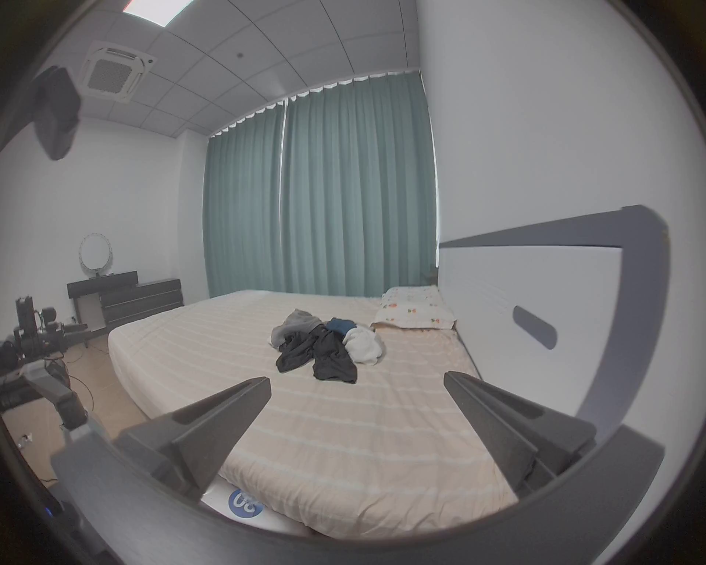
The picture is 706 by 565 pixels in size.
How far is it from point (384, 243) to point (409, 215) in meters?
0.366

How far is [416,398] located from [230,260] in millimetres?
2834

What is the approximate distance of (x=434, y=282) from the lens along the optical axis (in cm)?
151.7

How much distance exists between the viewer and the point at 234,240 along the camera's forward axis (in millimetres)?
2356

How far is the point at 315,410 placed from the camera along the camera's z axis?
0.433 meters

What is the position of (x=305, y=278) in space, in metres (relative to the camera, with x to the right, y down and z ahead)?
(-0.529, -0.047, 2.136)

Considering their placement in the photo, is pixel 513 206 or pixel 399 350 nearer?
pixel 513 206

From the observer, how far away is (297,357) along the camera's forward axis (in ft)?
2.186

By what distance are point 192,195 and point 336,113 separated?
8.003ft

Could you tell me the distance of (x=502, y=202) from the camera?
407 mm

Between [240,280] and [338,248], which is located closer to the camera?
[338,248]

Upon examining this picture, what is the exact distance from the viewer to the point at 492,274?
47.2 centimetres

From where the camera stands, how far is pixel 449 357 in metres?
0.642

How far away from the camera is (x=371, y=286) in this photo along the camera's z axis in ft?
6.386

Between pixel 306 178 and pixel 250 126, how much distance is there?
1407mm

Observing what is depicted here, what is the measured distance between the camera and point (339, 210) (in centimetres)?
189.5

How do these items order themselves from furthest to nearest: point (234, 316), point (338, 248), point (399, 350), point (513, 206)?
point (338, 248)
point (234, 316)
point (399, 350)
point (513, 206)

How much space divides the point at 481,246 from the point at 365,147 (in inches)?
68.16

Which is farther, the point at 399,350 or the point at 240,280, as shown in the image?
the point at 240,280

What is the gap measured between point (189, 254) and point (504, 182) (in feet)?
11.560

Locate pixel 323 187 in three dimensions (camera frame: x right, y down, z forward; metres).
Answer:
(-0.312, -1.022, 1.897)

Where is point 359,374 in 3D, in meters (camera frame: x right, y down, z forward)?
(0.025, 0.302, 0.594)

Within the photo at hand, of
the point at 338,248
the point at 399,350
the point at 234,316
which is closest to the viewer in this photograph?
the point at 399,350
